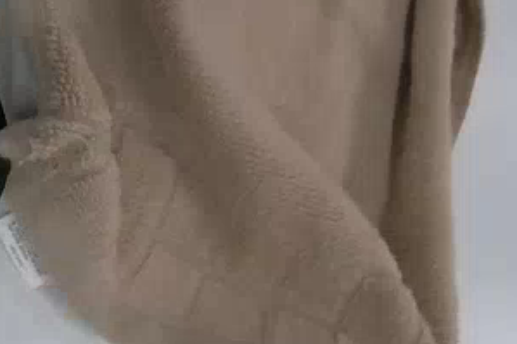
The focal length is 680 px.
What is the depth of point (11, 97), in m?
0.215
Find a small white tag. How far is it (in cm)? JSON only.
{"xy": [9, 229], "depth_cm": 22.0}
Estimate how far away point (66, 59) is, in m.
0.219
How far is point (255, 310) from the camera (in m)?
0.248
